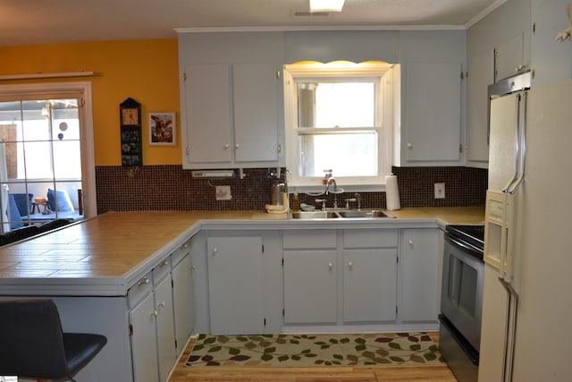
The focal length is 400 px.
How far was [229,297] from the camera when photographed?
9.87 feet

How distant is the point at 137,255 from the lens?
6.62 feet

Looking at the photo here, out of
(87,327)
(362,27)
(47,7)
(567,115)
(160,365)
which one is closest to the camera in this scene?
(567,115)

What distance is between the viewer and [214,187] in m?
3.47

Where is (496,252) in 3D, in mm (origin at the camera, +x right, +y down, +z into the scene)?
(977, 286, 1857)

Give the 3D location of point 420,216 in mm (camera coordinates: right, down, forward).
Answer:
(1007, 194, 2996)

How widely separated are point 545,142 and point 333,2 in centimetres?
149

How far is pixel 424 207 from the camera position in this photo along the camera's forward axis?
3451mm

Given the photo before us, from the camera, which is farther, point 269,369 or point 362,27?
point 362,27

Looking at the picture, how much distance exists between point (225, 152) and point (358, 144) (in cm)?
121

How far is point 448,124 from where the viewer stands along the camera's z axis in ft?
10.3

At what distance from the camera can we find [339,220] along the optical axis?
9.59 feet

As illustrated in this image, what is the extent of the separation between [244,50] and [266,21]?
29 centimetres

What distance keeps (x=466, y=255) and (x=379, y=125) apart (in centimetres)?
153

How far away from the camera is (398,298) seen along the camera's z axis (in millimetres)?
3018

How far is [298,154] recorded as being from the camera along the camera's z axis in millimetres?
3553

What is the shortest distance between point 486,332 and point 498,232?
0.51 m

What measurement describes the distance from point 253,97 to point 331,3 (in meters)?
0.95

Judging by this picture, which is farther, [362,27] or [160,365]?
[362,27]

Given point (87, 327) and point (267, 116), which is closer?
point (87, 327)

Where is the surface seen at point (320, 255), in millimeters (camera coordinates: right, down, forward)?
(256, 479, 2977)

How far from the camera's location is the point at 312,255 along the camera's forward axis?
2979mm

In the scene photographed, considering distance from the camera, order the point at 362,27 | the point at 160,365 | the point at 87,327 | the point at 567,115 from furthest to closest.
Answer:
the point at 362,27 > the point at 160,365 > the point at 87,327 > the point at 567,115
